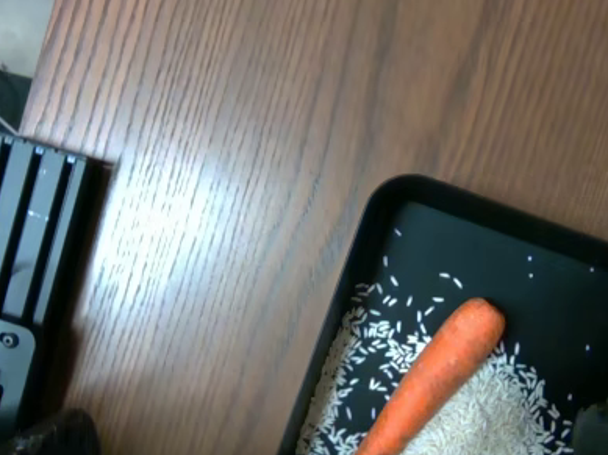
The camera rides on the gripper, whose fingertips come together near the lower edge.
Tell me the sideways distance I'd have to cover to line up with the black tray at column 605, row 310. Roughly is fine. 6 inches right
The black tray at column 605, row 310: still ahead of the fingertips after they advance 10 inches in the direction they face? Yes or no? No
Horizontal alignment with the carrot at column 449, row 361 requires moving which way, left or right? Right
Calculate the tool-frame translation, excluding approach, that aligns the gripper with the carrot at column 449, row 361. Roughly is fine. 2 inches right, 4 inches down
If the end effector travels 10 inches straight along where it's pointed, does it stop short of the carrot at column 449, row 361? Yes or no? No
